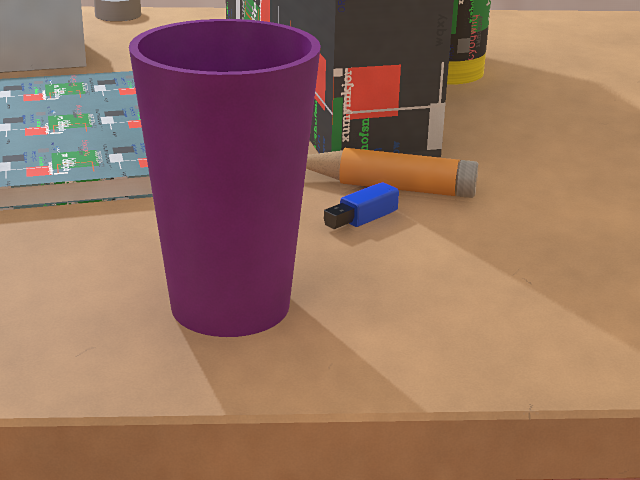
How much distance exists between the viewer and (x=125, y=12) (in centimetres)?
76.3

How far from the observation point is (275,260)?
37.9 centimetres

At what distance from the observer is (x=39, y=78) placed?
2.003 feet

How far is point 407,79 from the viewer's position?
51.6cm

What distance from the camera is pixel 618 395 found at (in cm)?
36.1

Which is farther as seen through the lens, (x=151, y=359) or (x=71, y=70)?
(x=71, y=70)

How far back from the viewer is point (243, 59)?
1.288 ft

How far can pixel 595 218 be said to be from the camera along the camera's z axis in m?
0.487

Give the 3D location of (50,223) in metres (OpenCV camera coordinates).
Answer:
(-0.121, -0.007, 0.469)

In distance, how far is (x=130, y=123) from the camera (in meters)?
0.549

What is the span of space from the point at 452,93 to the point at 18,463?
0.381 meters

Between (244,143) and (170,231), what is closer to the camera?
(244,143)

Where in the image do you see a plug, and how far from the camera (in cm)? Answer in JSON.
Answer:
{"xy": [363, 206], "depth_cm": 46.9}

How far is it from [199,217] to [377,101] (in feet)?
0.593

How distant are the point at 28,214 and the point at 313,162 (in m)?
0.137

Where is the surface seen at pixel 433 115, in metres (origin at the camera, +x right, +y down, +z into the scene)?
(0.058, -0.063, 0.528)

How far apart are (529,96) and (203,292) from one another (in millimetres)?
328

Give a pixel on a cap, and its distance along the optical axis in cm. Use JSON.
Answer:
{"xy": [117, 10], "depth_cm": 76.1}

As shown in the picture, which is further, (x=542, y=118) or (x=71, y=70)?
(x=71, y=70)
